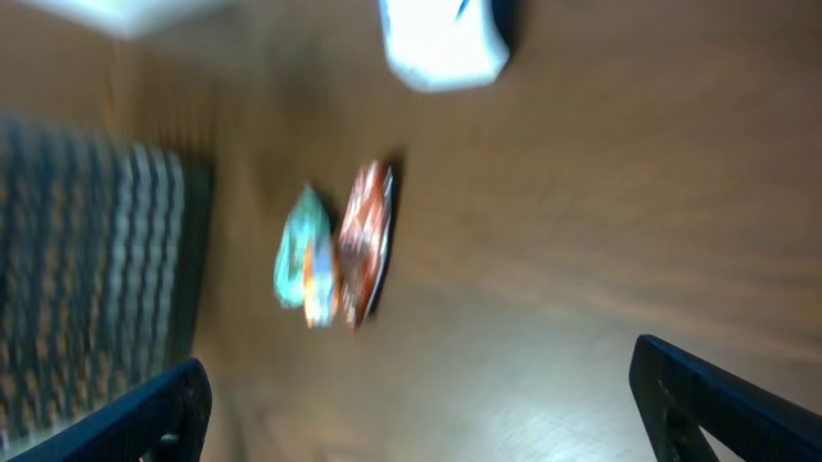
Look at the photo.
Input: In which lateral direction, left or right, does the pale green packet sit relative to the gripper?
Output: Confirmed: left.
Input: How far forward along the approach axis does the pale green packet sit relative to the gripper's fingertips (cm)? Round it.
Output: 31 centimeters along the approach axis.
